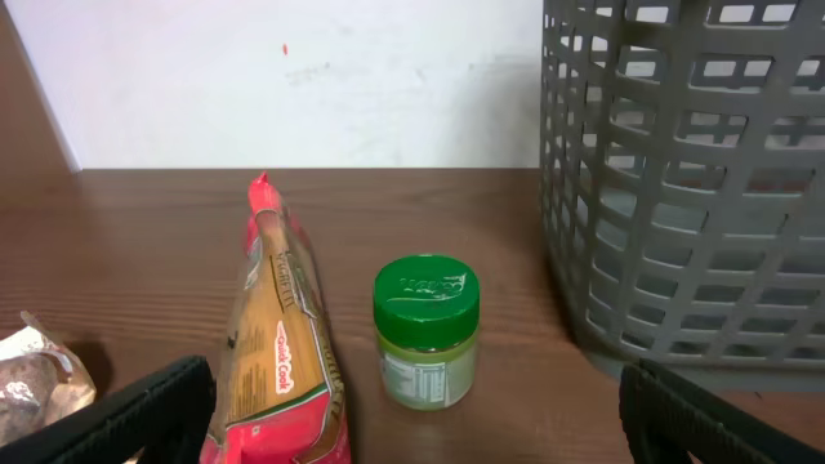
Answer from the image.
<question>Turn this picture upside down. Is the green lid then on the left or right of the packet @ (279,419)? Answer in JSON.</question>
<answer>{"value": "left"}</answer>
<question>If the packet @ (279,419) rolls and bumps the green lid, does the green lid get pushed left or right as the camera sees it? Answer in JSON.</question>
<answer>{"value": "right"}</answer>
